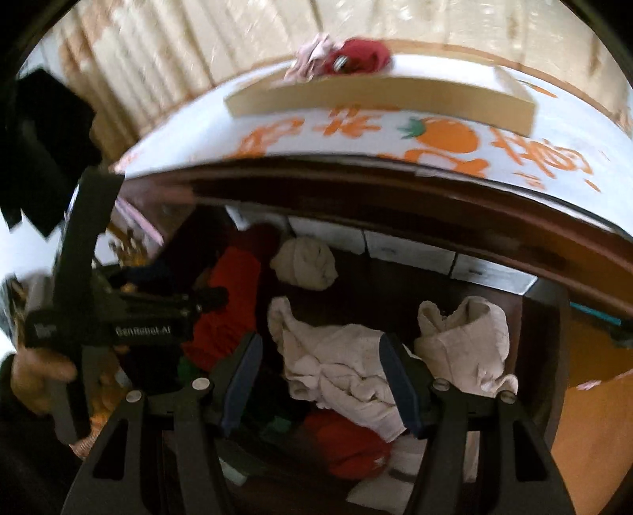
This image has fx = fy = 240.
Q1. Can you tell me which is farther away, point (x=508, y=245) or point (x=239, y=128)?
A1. point (x=239, y=128)

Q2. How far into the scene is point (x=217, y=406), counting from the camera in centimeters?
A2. 6.5 centimeters

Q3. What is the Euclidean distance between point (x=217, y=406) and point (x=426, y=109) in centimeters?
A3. 21.9 centimeters

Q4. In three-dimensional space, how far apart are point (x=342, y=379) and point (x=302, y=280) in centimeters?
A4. 12.2 centimeters

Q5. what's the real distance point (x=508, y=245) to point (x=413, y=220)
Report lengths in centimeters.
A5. 5.9 centimeters

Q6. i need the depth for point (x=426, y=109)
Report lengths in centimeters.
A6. 14.4 centimeters

